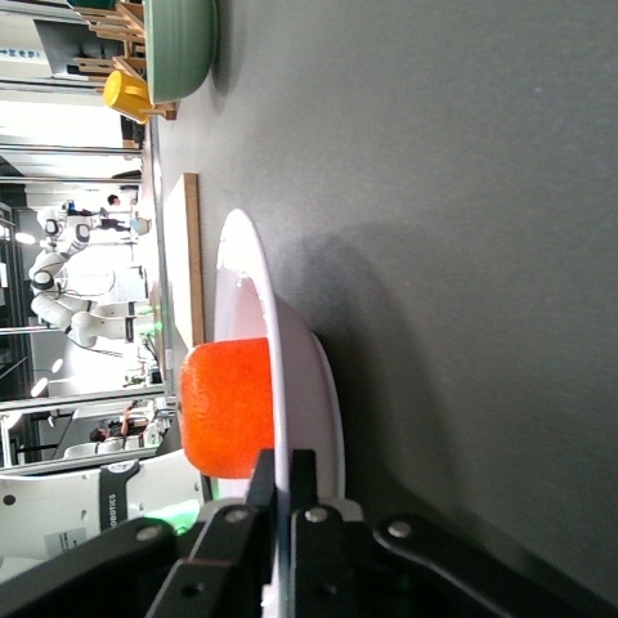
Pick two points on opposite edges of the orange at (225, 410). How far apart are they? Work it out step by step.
Actual size ≈ 5.9 cm
Edge pixels: (222, 341), (229, 478)
Size in pixels = √((229 − 222)² + (478 − 341)²) = 137 px
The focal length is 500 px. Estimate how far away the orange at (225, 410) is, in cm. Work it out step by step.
Distance from the camera = focal length × actual size / size in pixels = 500 × 5.9 / 137 = 21.5 cm
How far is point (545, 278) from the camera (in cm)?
10.2
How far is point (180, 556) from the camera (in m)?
0.110
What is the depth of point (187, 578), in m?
0.090
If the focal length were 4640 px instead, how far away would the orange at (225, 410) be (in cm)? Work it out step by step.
Distance from the camera = focal length × actual size / size in pixels = 4640 × 5.9 / 137 = 199.8 cm
